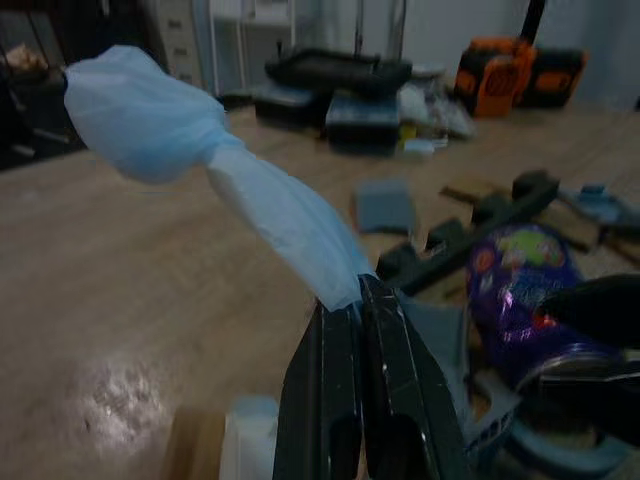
How far from the camera would you say point [62, 196] is, in centimetres? Just the number. 38.7
Estimate how far from the lens point [143, 231] is. [centimetres] Just the number. 34.3
distance from point [62, 196] to point [163, 172], in centimetres? Just the number. 33.2
Straight-line distance, point [143, 231] to point [78, 348], in centimetres? Just the number. 12.3
Nearer to camera: point [163, 172], or point [250, 297]? point [163, 172]
How far from the camera would you say point [605, 190] is, in centimetres? Just the number. 39.4
